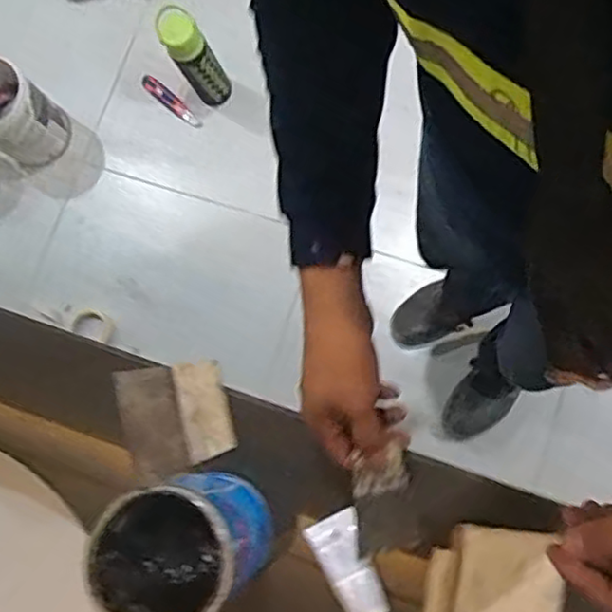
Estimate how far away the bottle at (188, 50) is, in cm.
143.7
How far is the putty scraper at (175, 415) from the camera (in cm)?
60.7
